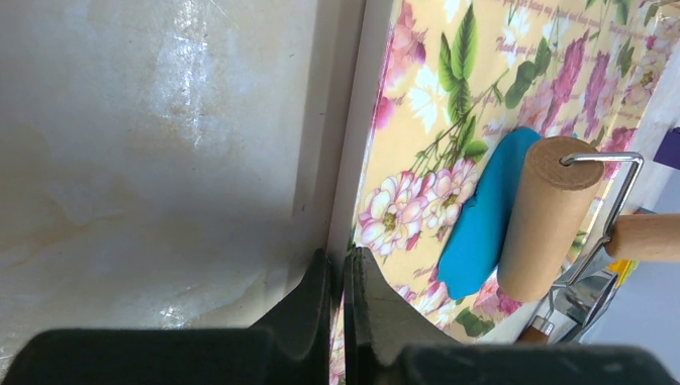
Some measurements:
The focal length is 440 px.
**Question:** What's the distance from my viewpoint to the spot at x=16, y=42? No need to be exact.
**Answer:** It's roughly 3 inches from the lens.

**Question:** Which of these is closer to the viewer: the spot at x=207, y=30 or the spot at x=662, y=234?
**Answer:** Pretty sure it's the spot at x=207, y=30.

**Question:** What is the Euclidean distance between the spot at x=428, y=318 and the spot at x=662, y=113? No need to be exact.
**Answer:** About 15 inches apart.

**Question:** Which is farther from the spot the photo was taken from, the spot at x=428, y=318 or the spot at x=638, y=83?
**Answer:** The more distant is the spot at x=638, y=83.

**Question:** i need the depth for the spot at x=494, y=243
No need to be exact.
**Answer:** About 9 inches from the camera.

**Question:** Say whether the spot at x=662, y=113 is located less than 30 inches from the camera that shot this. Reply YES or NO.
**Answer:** YES

